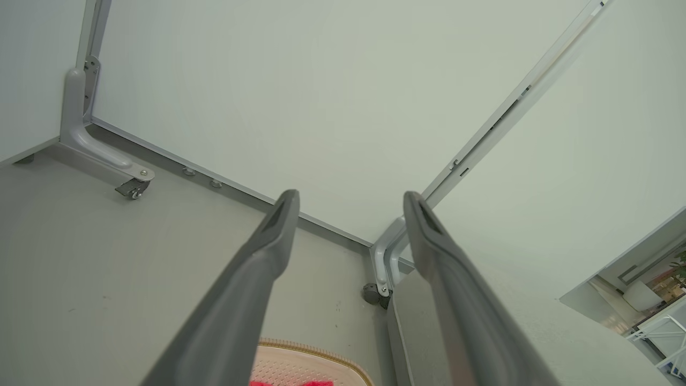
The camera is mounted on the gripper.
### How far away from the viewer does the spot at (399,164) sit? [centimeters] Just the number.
80.9

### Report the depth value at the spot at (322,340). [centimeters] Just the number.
65.3

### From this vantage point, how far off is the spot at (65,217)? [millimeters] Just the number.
527

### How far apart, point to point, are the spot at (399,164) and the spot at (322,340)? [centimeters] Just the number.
53.1

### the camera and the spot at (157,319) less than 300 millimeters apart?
Nope.

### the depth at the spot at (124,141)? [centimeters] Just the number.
77.5

